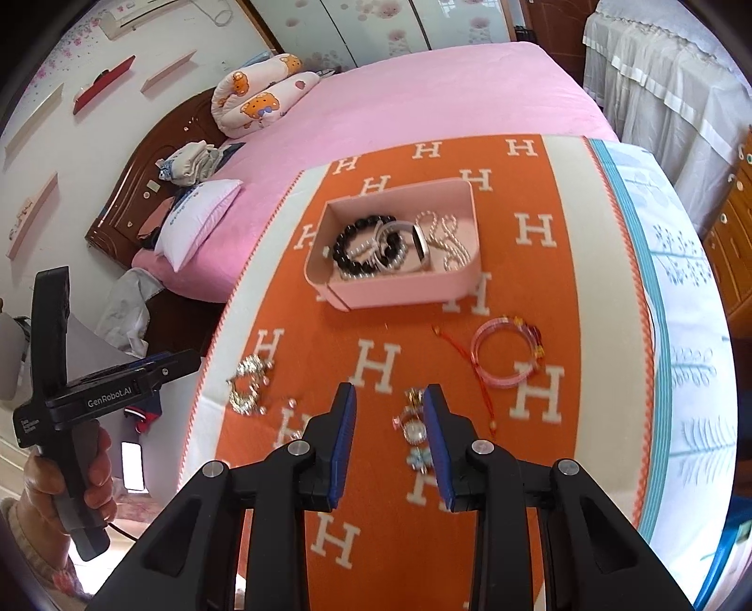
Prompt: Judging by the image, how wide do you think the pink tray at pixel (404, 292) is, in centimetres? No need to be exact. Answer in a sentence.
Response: The physical width of the pink tray at pixel (404, 292) comes out to 19 centimetres.

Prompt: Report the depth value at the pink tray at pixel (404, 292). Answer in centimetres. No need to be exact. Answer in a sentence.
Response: From the viewpoint of this photo, the pink tray at pixel (404, 292) is 27 centimetres away.

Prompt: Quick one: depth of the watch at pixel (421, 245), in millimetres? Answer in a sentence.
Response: In camera coordinates, the watch at pixel (421, 245) has a depth of 285 millimetres.

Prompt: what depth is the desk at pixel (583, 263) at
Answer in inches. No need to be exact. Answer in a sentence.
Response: Seen from the camera, the desk at pixel (583, 263) lies at a depth of 9 inches.

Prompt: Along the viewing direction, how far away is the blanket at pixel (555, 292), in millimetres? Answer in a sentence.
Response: The blanket at pixel (555, 292) lies at roughly 239 millimetres from the camera.

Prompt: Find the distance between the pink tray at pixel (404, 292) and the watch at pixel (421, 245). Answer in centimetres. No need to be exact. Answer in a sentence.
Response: The 3D distance between the pink tray at pixel (404, 292) and the watch at pixel (421, 245) comes to 6 centimetres.

